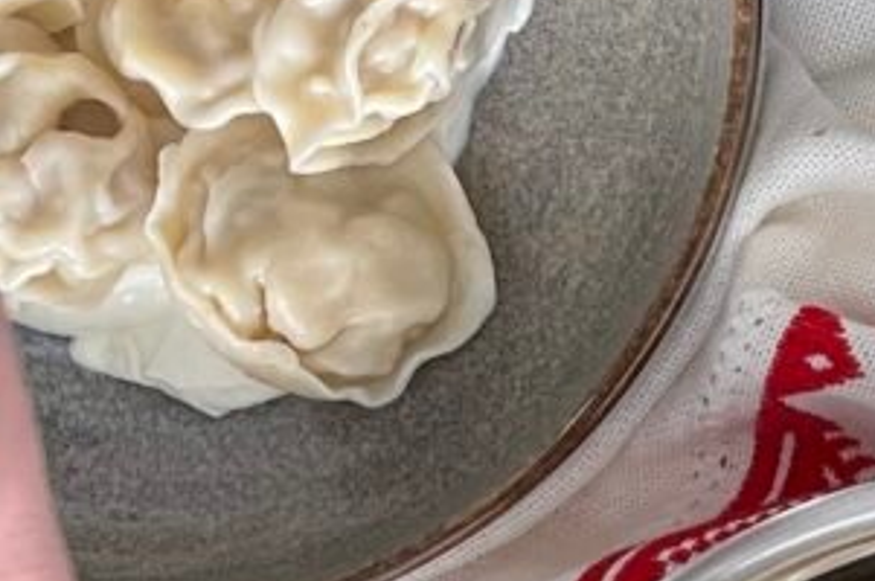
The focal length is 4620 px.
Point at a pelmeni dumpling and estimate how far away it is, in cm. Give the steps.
Location: (321, 262)
Edge pixels: (152, 210), (486, 318)
Apparent size = sqrt((486 - 152)**2 + (318 - 210)**2) = 351 px
Physical size ~ 5.1 cm
Distance = focal length * physical size / apparent size = 4620 * 5.1 / 351 = 67.1 cm
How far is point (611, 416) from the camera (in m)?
0.684
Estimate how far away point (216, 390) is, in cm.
68.8
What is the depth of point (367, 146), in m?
0.676
